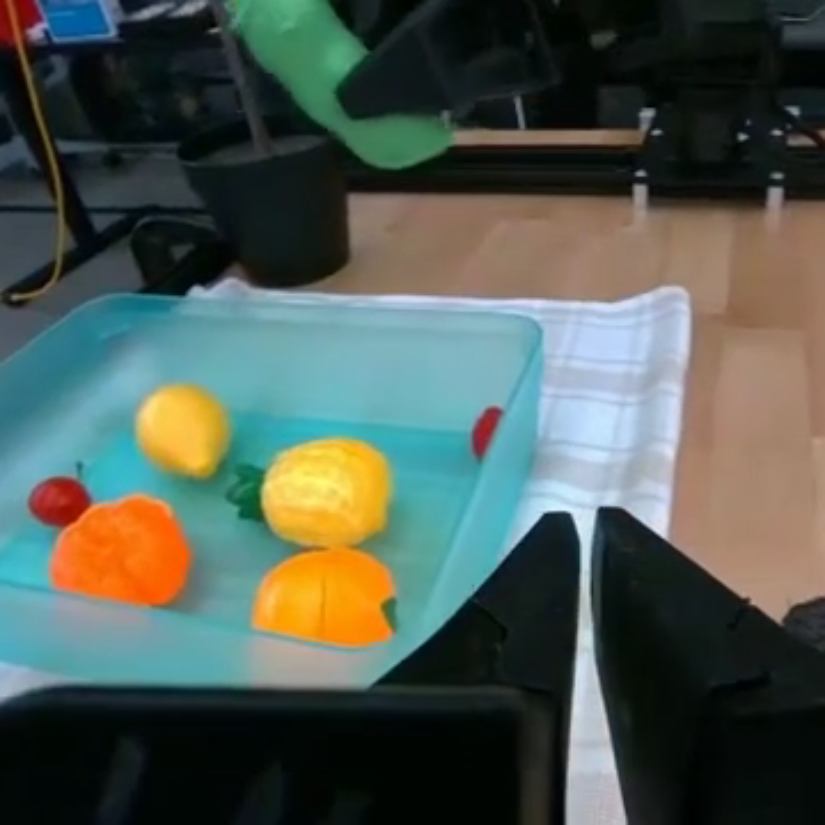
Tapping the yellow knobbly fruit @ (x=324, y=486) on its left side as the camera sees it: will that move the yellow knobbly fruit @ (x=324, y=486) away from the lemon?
yes
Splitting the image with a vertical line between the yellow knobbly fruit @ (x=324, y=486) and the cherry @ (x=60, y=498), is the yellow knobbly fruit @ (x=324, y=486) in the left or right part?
right
